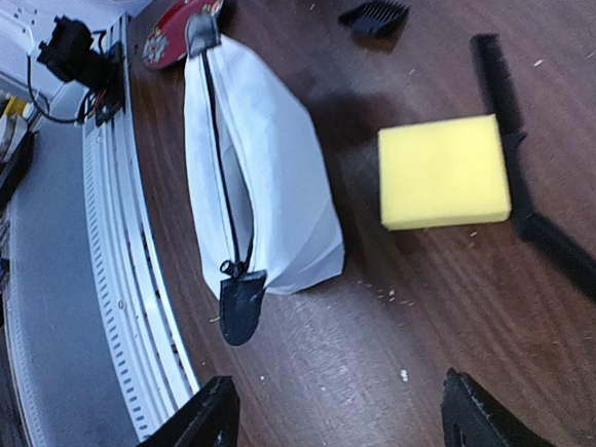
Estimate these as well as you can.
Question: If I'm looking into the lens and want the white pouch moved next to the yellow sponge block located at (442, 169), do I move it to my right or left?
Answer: Left.

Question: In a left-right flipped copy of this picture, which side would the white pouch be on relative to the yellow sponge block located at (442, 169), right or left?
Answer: Right.

